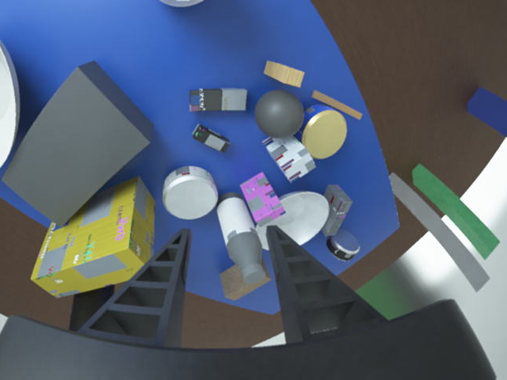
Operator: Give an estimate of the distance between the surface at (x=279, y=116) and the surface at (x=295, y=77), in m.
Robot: ~0.05 m.
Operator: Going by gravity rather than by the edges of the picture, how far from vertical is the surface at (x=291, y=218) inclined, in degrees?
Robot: ~88°.
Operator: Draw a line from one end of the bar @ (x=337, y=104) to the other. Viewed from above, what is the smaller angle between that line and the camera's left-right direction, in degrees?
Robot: ~22°.
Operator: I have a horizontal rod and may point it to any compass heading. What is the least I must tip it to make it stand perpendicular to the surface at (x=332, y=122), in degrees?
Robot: ~90°.
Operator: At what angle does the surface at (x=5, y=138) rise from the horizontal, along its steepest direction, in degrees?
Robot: ~45°.
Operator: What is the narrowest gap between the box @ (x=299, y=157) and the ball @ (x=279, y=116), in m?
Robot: ~0.01 m.
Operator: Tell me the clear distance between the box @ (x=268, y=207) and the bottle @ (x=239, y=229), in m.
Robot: ~0.01 m.
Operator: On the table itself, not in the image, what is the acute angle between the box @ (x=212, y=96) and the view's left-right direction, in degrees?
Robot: ~7°.
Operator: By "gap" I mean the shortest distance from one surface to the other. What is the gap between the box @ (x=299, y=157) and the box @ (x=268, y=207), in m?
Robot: ~0.03 m.
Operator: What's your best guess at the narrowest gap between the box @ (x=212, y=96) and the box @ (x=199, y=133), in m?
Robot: ~0.02 m.
